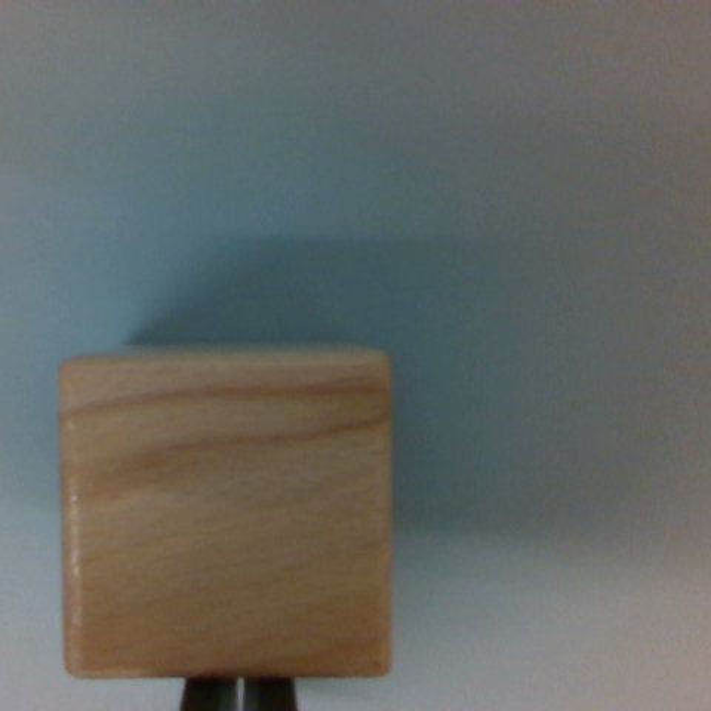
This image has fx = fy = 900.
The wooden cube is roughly 1.7 inches across.
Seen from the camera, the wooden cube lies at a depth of 4.6 inches.
